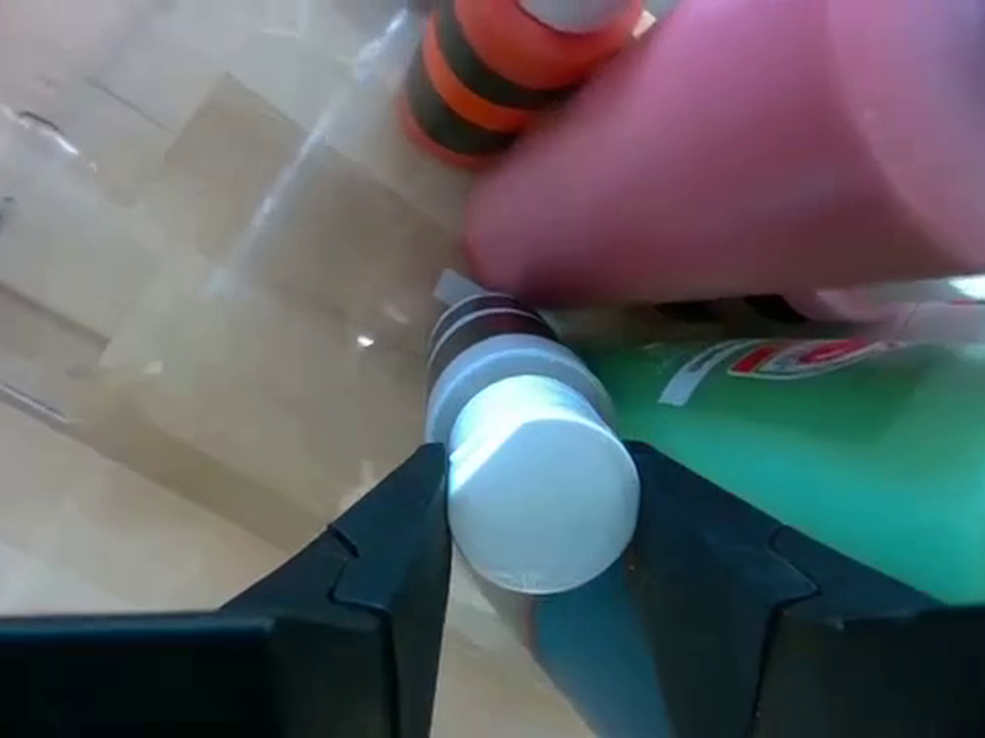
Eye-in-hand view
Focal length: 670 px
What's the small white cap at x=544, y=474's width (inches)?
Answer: It's about 1.0 in across.
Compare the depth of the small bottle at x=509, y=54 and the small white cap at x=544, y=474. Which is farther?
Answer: That would be the small bottle.
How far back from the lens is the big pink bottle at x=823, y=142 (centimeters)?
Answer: It's 6.7 cm away.
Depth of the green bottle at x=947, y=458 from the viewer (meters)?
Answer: Maybe 0.076 m.
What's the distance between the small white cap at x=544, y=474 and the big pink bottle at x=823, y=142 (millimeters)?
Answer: Approximately 51 mm.
